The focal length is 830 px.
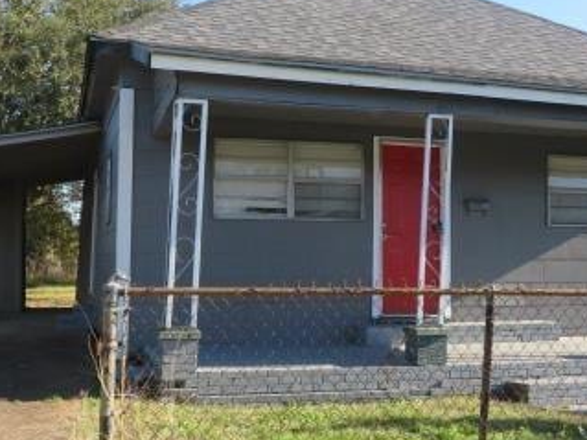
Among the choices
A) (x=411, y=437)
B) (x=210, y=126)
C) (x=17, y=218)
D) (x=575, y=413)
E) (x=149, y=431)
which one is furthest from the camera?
(x=17, y=218)

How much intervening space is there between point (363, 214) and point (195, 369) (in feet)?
11.2

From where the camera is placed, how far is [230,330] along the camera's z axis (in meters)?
9.27

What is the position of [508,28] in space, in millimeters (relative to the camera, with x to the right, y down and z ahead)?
(2848, -2526, 10902)

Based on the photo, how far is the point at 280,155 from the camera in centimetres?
969

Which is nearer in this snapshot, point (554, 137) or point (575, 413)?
point (575, 413)

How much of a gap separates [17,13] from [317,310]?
13553 mm

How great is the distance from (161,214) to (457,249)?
3652mm

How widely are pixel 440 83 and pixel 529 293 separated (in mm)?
3767

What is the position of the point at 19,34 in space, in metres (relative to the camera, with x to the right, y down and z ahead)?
(-6.34, -4.30, 19.44)

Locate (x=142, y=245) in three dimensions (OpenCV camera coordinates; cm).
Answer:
(-162, 28, 893)

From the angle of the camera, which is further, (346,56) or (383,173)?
(383,173)

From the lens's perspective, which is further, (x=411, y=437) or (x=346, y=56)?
(x=346, y=56)

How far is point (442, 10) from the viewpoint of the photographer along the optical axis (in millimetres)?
11159

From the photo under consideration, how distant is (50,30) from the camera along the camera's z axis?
19.6m

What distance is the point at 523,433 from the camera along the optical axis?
5.90 meters

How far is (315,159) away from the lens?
979 centimetres

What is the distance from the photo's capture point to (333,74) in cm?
799

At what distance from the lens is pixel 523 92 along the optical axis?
28.1ft

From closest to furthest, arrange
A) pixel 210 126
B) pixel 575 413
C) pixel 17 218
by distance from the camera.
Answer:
pixel 575 413 < pixel 210 126 < pixel 17 218

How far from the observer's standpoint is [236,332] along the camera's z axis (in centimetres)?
929

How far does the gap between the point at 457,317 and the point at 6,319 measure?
32.9ft

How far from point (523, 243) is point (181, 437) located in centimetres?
684
